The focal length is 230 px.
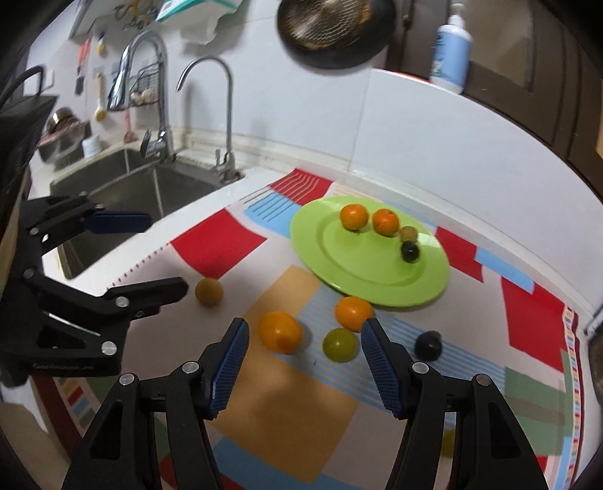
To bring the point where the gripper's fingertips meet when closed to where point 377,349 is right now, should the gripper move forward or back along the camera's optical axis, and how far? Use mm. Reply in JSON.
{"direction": "back", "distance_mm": 38}

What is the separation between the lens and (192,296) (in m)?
0.21

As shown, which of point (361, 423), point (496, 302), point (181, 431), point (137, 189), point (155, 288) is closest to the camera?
point (181, 431)

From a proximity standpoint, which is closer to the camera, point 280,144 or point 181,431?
point 181,431

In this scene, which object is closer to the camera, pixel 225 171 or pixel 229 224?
pixel 229 224

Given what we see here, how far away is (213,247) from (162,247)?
0.06 meters

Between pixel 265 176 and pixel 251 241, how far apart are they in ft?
0.69

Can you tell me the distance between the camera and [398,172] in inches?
14.06

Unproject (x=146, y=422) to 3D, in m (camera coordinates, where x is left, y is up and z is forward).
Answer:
(0.054, -0.056, 0.051)

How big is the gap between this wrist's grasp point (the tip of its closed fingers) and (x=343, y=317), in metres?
0.07

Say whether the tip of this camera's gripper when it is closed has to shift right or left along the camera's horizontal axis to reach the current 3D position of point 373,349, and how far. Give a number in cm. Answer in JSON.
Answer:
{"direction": "right", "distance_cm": 3.0}

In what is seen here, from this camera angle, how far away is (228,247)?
26.7cm

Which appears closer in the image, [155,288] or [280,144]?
[155,288]

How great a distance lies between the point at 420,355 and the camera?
17.9cm

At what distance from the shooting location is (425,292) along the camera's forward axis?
22.9 cm

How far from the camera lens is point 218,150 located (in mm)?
378

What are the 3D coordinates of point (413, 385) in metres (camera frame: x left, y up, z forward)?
(-0.039, -0.045, 0.068)

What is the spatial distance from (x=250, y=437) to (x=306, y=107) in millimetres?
477

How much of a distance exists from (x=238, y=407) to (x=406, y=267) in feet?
0.80

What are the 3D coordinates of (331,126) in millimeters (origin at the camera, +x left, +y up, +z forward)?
(-48, 240, 370)

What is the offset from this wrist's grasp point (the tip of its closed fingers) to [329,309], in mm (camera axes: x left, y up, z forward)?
(-23, -12, 91)

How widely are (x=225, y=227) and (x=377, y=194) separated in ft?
0.85

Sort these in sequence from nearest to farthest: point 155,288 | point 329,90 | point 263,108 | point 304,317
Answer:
point 155,288, point 304,317, point 329,90, point 263,108

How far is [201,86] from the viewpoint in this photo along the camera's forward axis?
0.44 meters

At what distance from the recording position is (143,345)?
15.9 centimetres

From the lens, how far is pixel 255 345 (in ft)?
0.60

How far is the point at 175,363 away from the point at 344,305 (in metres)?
0.15
